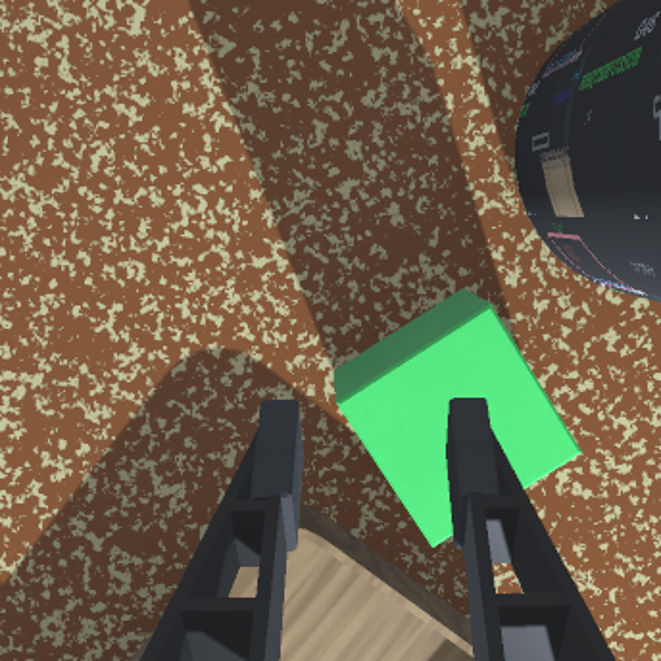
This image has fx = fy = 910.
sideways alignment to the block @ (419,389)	0.01 metres to the right
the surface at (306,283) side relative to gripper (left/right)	Left
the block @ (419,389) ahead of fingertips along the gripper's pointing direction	0.03 metres
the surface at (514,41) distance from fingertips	0.12 metres
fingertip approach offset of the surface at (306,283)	0.08 metres
